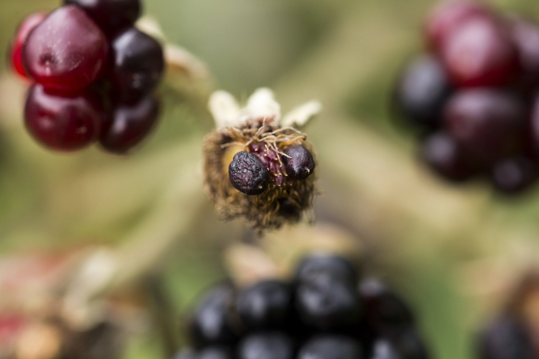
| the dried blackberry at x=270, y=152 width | 0.4 inches. |
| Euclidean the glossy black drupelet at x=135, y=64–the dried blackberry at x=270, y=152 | 0.6 inches. |
